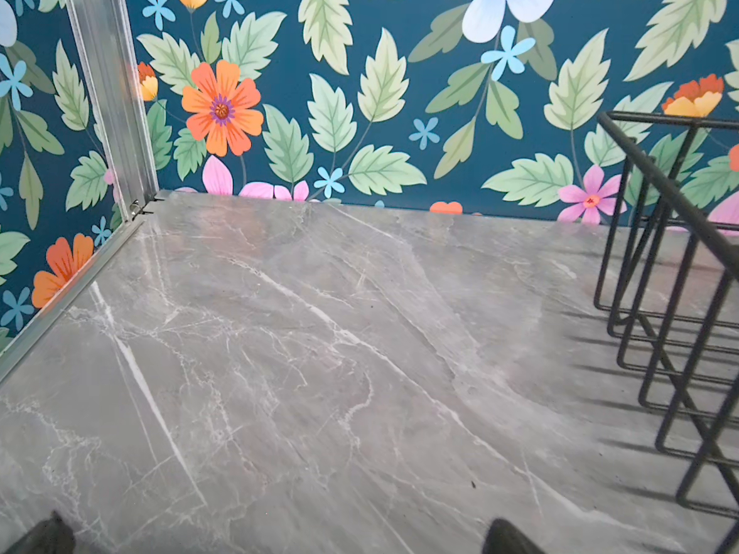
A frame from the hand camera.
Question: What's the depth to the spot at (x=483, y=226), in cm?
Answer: approx. 42.7 cm

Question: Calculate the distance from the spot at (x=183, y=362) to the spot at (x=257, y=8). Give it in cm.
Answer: approx. 31.2 cm

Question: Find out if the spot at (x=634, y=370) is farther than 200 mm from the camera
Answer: yes

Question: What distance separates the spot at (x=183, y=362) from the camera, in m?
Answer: approx. 0.246 m

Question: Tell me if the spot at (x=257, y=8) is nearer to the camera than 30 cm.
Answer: no

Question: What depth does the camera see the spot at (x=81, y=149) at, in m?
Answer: approx. 0.381 m

